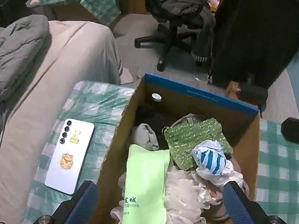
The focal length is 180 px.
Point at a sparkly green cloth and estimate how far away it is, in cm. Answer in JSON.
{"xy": [190, 138], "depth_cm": 29.1}
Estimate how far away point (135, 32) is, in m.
1.52
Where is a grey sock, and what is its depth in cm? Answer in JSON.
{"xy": [144, 136], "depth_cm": 31.0}
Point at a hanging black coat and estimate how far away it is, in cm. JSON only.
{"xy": [263, 8], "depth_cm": 62.7}
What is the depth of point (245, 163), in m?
0.29
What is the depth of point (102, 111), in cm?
38.1
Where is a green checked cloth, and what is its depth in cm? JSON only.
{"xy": [90, 106], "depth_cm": 38.4}
